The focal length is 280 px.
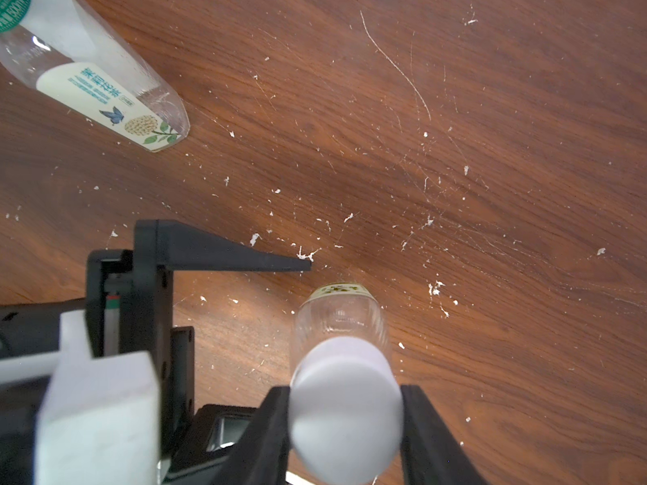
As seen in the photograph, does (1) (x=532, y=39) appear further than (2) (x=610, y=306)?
Yes

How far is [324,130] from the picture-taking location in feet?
1.05

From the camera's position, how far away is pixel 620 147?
1.010 ft

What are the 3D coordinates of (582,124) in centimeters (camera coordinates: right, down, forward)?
(30.3, -12.9, 31.2)

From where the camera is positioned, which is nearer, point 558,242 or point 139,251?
point 139,251

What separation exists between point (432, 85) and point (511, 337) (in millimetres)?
283

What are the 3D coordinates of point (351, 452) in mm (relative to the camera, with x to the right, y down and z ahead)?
(9, 62, 86)

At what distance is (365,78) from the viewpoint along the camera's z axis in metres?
0.32

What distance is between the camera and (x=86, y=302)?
0.12m

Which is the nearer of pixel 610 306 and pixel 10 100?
pixel 610 306

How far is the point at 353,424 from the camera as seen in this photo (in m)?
0.09

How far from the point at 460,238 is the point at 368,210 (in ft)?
0.35

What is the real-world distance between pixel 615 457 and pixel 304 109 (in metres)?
0.49

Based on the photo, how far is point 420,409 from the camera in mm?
78

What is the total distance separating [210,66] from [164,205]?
0.16 meters

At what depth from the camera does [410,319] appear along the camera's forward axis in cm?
29.9

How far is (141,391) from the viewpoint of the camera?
0.227 feet

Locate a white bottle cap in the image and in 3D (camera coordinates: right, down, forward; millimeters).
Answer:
(347, 405), at (8, 49, 88)
